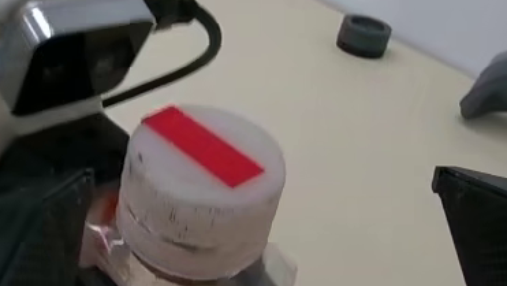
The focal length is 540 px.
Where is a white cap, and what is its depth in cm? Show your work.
Position in the image: (194, 227)
Opposite edges: (124, 175), (275, 212)
Size in pixels = √((275 − 124)² + (212 − 175)²) = 155 px
Physical size ≈ 3.7 cm
Depth = focal length × physical size / size in pixels = 540 × 3.7 / 155 = 12.9 cm
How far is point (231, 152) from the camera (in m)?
0.131
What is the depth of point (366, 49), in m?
0.680
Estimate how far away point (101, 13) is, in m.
0.156
